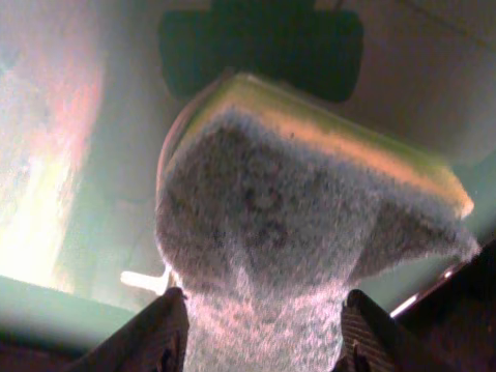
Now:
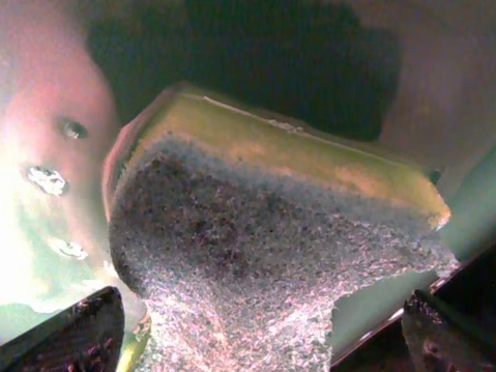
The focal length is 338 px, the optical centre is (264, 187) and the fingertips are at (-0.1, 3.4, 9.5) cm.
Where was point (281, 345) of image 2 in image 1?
[299, 322]
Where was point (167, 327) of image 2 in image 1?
[198, 301]
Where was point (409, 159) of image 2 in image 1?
[433, 150]
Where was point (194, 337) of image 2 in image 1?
[221, 309]
